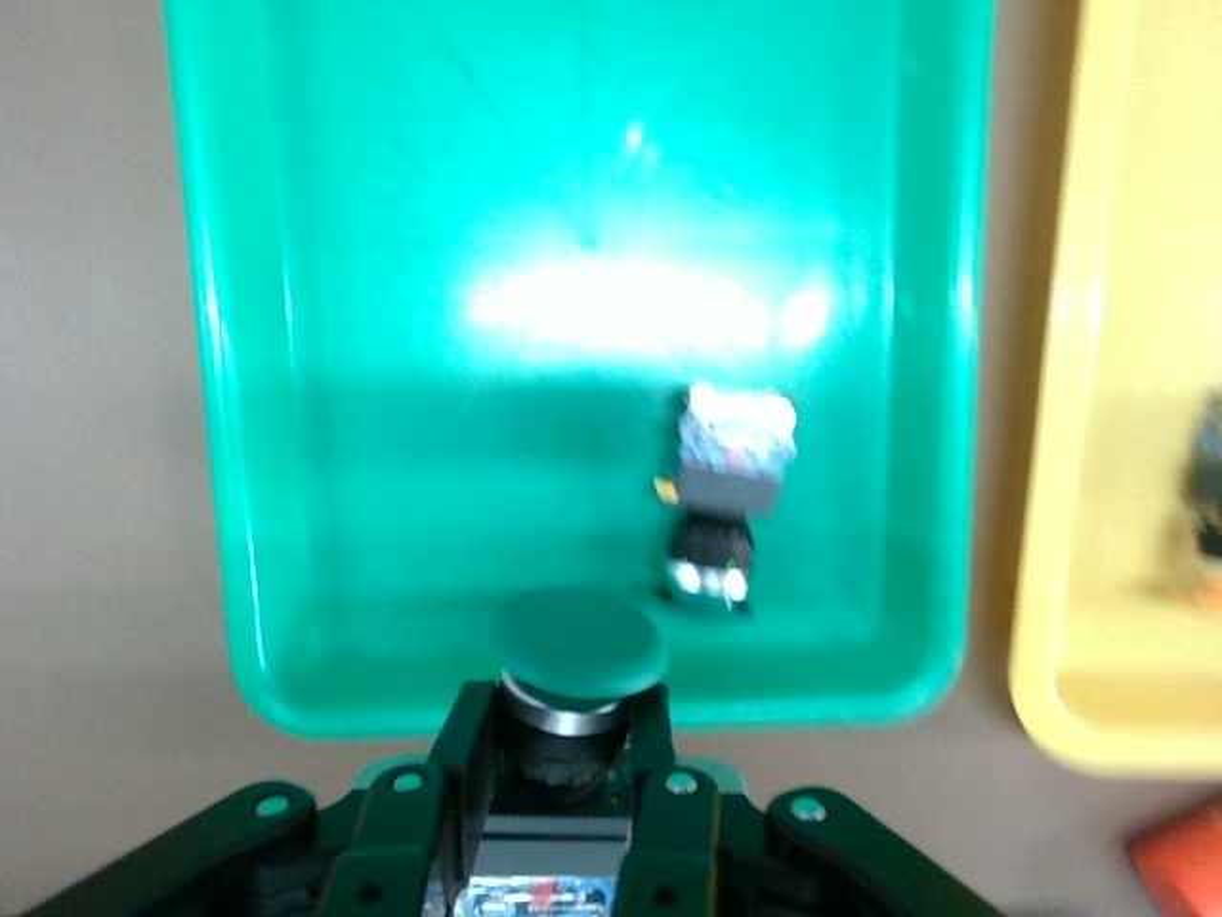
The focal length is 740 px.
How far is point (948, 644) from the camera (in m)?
0.255
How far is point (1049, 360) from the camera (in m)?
0.237
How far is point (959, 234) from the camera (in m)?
0.237
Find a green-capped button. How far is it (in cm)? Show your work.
Pixel: (575, 660)
Edge pixels: (495, 642), (664, 657)
Span in pixels = sqrt((664 - 495)**2 + (657 - 642)**2) = 170 px
Actual span ~ 3.5 cm
Distance = focal length * actual span / span in pixels = 740 * 3.5 / 170 = 15.2 cm
